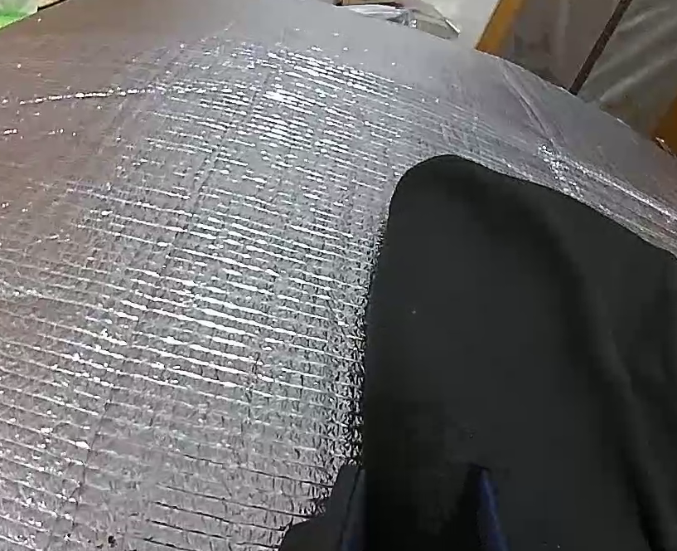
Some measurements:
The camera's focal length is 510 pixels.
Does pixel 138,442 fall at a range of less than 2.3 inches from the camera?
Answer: No.
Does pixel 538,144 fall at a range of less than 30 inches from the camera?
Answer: Yes.
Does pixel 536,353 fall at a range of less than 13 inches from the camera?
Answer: Yes.
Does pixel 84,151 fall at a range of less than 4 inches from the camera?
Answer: No.
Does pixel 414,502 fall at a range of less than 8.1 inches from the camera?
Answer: Yes.
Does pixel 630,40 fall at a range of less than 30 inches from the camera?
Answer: No.
